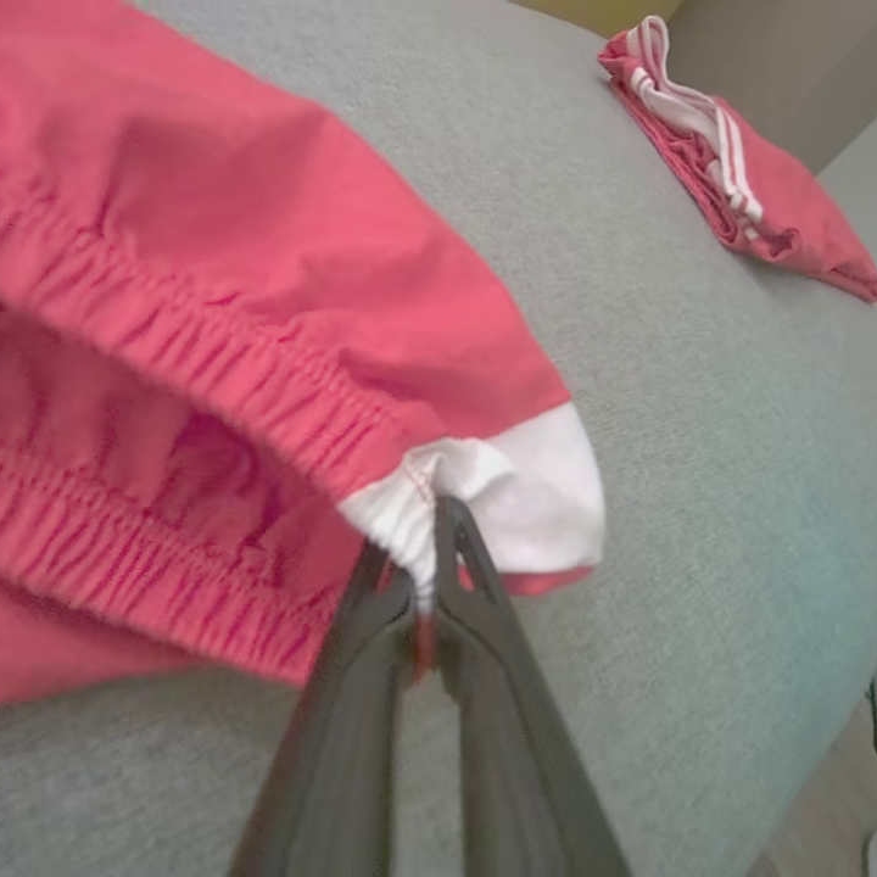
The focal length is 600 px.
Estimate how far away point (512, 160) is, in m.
0.261
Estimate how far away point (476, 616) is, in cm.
7.7
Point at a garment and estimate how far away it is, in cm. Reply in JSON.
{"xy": [770, 211], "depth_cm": 31.8}
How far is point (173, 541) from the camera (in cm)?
10.5
